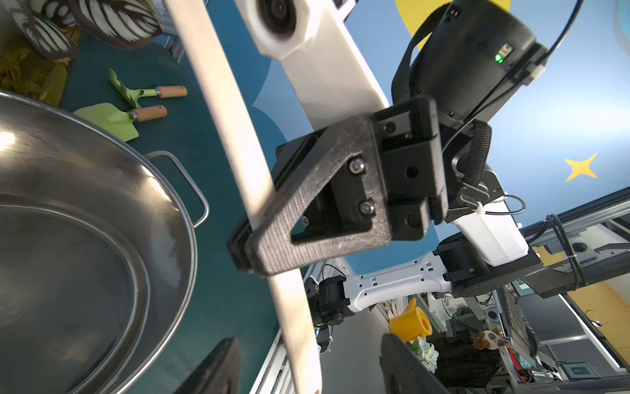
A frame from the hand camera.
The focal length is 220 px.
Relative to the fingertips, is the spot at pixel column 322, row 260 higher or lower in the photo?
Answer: In the photo, the spot at pixel column 322, row 260 appears higher than the fingertips.
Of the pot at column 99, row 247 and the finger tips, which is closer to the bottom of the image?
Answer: The finger tips are closer to the bottom edge than the pot at column 99, row 247.
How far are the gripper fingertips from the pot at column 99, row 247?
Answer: It measures 37.1 cm.
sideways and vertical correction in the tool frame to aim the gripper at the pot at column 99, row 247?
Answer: It's 30.2 cm to the left and 10.0 cm down.
